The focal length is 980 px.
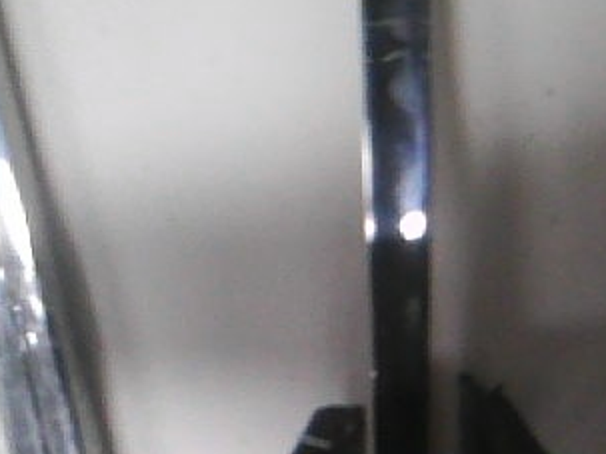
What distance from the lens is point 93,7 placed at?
119 mm

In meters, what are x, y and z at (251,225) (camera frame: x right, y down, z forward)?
(-0.006, 0.000, 0.124)

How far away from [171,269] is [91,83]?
0.082ft

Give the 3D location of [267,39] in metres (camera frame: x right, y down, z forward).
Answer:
(-0.004, -0.022, 0.116)

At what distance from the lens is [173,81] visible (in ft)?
0.394

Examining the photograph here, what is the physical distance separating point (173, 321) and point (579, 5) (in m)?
0.064

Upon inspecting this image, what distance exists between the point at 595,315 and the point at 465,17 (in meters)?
0.039

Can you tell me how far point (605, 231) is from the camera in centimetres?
11.4

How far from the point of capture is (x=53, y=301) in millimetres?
133

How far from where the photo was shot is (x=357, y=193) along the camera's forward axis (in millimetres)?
120

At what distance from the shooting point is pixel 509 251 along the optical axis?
118mm

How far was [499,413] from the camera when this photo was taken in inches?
4.17

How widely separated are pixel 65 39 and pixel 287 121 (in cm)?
2.8

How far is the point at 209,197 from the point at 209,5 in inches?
0.92

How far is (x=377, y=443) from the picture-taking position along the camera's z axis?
126 mm

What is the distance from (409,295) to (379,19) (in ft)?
0.110

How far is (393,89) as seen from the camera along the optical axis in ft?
0.369

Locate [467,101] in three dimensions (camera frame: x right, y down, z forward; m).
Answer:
(0.019, -0.015, 0.113)
